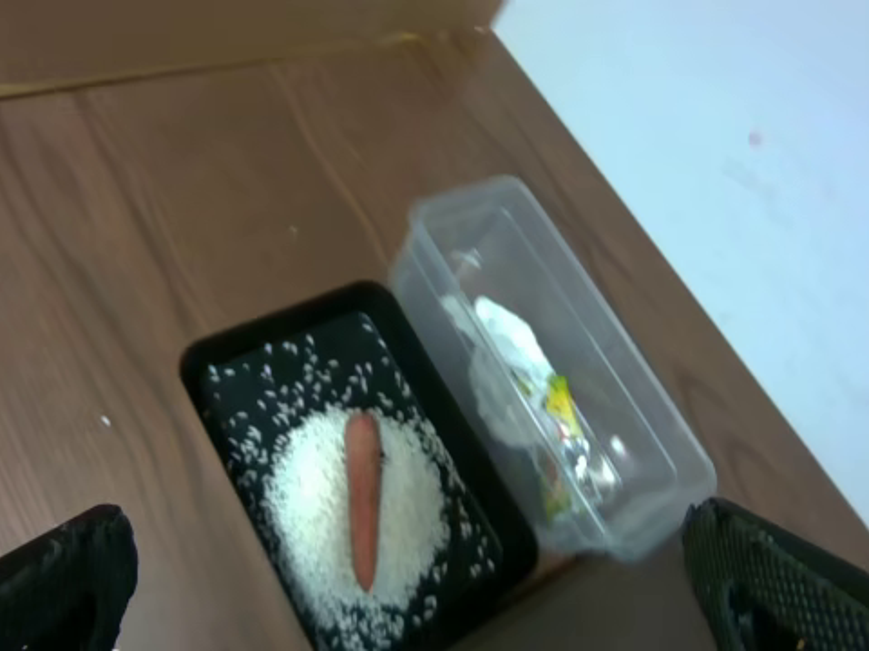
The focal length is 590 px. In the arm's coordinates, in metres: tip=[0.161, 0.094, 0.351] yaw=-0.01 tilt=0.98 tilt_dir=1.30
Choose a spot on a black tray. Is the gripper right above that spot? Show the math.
Black tray: pixel (230, 362)
Where the gripper would land: (207, 602)
Error right in the image ≈ -0.009 m (as if seen from straight overhead; perspective puts the point's pixel right of the landing spot)
Error up in the image ≈ 0.175 m
Image right, in the arm's axes = (cos(yaw), sin(yaw)) = (cos(-0.01), sin(-0.01)) = (1.000, -0.010)
Image up, in the arm's axes = (-sin(yaw), cos(yaw)) = (0.010, 1.000)
Move = error right × image right + error up × image up = -0.009 × (1.000, -0.010) + 0.175 × (0.010, 1.000) = (-0.007, 0.175) m
Goal = tip + move = (0.161, 0.094) + (-0.007, 0.175) = (0.154, 0.269) m
Length of the move = √((-0.007)² + 0.175²) = 0.175 m
Lined up (within 0.02 m)? 0.175 ≥ 0.02, so no
